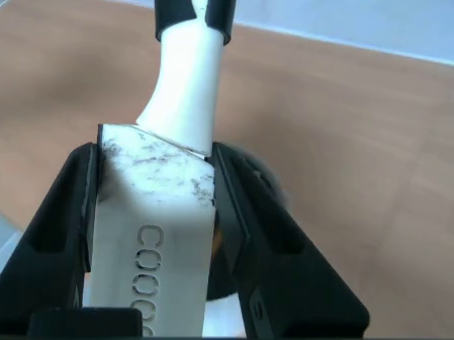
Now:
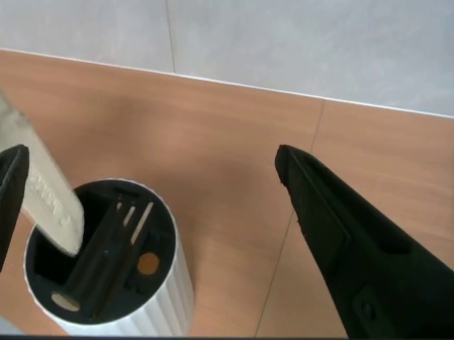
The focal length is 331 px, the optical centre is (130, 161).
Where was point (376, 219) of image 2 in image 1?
on the gripper
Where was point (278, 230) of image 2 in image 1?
[385, 214]
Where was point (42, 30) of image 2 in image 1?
out of view
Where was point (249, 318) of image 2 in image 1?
hidden
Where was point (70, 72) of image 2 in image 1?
[145, 16]
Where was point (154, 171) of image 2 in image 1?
[237, 132]
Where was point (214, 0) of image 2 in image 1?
out of view
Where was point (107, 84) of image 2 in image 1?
hidden
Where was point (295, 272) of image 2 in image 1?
[404, 265]
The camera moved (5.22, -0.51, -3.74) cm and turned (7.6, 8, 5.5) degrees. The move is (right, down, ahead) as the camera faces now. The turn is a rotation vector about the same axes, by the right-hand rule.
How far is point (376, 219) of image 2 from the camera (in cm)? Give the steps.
Match in image 1: it moves with the camera, so can't triangulate
Depth: about 8.4 cm
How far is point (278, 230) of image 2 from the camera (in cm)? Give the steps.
Match in image 1: (385, 214)
Lens distortion: small
Without the rotation = (385, 214) rotated by (-7.6, -8, -5.5) degrees = (329, 232)
Parallax in x = 329 - 278 = 51 px
Pixels from centre = 329 - 130 = 199 px
Depth = (focal length * move right - pixels from centre * move ahead) / parallax = (331 * 5.22 - 199 * (-3.74)) / 51 = (1727.82 - (-744.26)) / 51 = 2472.08 / 51 = 48.5 cm
